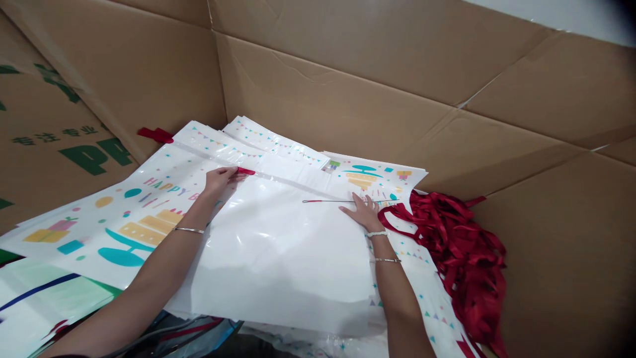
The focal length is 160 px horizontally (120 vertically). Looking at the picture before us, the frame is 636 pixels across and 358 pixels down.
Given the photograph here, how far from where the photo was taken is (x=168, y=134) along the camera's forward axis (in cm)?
44.2

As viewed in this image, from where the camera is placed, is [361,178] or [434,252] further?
[361,178]

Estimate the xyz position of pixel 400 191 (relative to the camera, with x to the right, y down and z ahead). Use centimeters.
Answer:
(35.0, 6.4, 65.0)

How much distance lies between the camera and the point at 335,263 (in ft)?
1.18

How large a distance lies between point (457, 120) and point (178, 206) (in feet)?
2.67

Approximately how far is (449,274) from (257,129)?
2.817 ft

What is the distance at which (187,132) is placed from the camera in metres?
0.47

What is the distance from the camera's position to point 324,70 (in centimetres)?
42.6

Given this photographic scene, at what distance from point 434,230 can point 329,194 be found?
0.38m

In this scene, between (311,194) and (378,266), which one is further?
(311,194)

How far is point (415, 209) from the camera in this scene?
1.958 ft

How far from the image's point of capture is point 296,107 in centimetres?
53.3

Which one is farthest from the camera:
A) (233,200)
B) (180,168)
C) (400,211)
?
(400,211)

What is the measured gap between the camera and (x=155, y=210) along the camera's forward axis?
389mm

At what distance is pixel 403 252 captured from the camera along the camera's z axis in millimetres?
433

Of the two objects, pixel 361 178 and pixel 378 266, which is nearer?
pixel 378 266

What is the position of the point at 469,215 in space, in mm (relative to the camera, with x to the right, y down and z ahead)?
(562, 174, 571)

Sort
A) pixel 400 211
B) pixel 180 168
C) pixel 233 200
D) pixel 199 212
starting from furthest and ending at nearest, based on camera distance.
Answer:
1. pixel 400 211
2. pixel 180 168
3. pixel 233 200
4. pixel 199 212

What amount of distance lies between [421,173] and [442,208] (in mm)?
189

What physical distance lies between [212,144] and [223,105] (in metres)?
0.21

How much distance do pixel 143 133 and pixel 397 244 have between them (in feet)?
2.61

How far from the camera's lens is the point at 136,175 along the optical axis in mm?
437

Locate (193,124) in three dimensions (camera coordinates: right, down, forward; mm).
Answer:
(-375, -227, 476)
